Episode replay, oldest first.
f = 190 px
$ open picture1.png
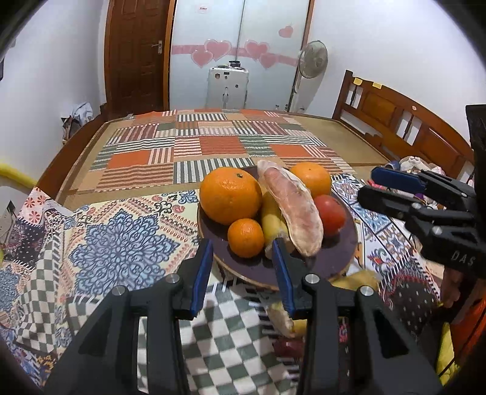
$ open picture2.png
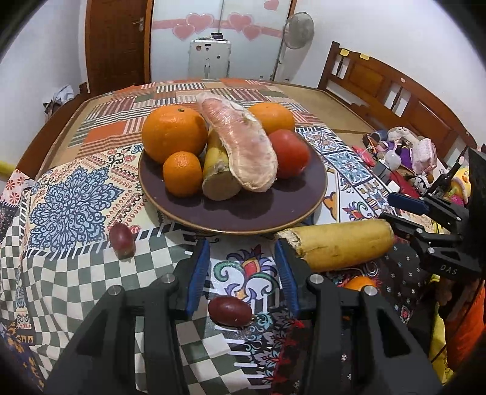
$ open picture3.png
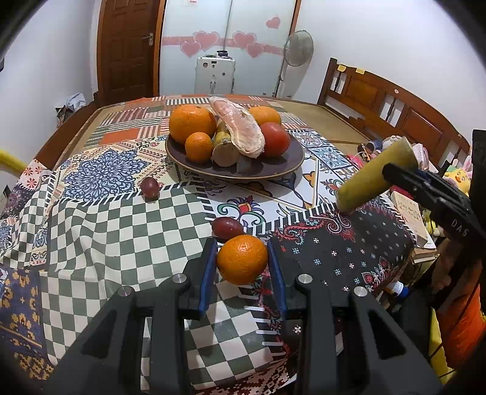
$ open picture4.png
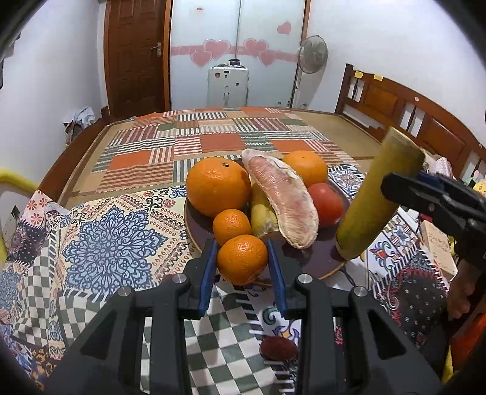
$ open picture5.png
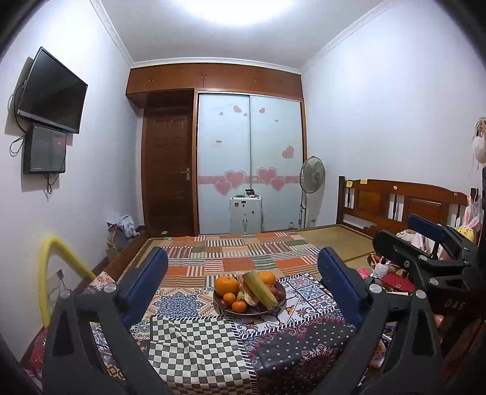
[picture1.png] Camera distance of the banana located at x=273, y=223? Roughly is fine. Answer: 18 cm.
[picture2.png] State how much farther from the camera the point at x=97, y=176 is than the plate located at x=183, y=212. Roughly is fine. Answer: 4 cm.
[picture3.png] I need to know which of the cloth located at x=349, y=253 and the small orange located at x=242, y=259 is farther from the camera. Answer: The cloth.
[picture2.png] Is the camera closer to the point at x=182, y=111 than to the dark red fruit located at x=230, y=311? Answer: Nope.
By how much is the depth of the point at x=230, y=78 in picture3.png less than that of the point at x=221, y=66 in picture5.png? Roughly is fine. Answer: 64 cm.
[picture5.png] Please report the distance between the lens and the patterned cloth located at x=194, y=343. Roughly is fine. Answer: 29 cm.
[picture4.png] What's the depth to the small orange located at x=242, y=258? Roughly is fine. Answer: 10 cm.
